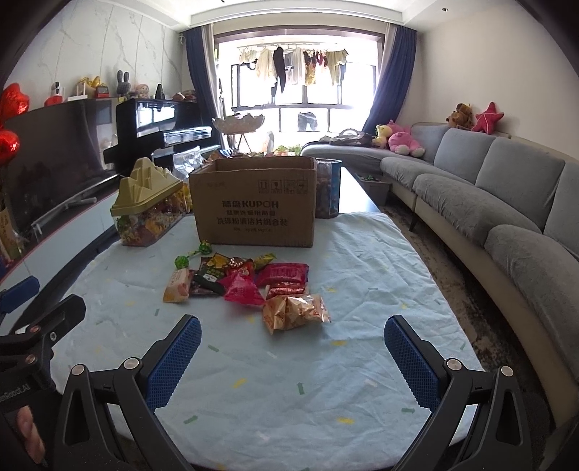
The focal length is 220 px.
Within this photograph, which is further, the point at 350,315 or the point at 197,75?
the point at 197,75

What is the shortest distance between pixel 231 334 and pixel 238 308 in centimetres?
4.6

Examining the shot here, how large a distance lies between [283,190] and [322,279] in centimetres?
15.8

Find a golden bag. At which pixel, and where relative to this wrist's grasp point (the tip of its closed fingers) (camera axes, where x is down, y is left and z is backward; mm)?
(295, 311), offset (32, -1, -109)

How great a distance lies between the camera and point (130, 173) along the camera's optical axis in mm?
1449

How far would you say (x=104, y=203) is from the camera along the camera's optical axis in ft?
3.398

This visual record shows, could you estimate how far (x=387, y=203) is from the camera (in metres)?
1.788

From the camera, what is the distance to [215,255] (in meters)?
0.361

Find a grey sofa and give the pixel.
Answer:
(488, 203)

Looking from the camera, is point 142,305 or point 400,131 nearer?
point 142,305

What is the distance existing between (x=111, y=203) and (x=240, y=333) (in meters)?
1.500

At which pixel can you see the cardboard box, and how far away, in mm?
(253, 206), 382 mm

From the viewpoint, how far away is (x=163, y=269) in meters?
0.358

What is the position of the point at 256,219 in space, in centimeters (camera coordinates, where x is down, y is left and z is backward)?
(-5.4, 6.5, -39.5)

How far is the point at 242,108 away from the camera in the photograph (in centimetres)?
363.2

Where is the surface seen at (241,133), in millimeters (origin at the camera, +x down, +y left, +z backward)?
(-398, 174, -676)

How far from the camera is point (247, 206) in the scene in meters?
0.382

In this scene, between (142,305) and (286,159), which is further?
(286,159)

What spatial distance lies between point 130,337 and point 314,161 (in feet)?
1.475

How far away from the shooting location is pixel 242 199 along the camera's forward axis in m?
0.375
